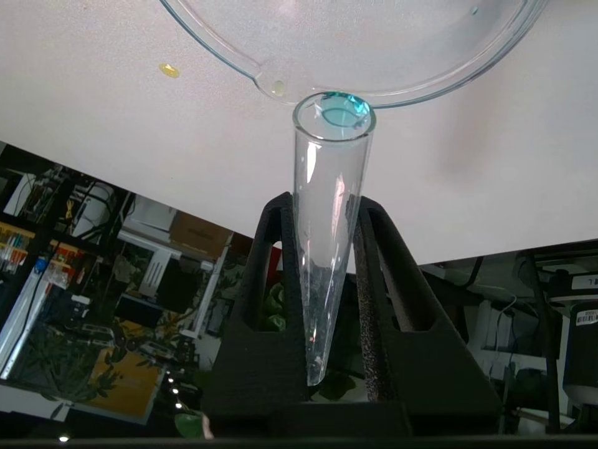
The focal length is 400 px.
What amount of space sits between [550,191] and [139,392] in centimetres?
292.0

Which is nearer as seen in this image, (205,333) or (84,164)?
(84,164)

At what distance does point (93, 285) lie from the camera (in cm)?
253.9

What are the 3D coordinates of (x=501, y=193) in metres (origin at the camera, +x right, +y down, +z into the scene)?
(0.112, -0.017, 0.224)

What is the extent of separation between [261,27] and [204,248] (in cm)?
240.2

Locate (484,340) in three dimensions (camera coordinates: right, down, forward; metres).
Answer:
(1.358, 0.849, 2.959)

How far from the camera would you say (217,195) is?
1.269 feet

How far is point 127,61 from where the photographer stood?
0.211 meters

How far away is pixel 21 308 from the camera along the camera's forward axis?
2061 millimetres

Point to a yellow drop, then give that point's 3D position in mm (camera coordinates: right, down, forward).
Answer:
(167, 70), at (-69, -81, 208)

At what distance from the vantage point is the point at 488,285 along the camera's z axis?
2.595m

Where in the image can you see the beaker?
[369, 43]

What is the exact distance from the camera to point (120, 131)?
12.12 inches

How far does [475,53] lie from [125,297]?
2.850 meters

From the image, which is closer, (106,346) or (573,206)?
(573,206)

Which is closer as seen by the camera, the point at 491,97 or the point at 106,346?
the point at 491,97

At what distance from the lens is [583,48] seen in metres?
0.127

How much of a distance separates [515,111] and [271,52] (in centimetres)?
10.4

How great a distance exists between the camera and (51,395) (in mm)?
2473
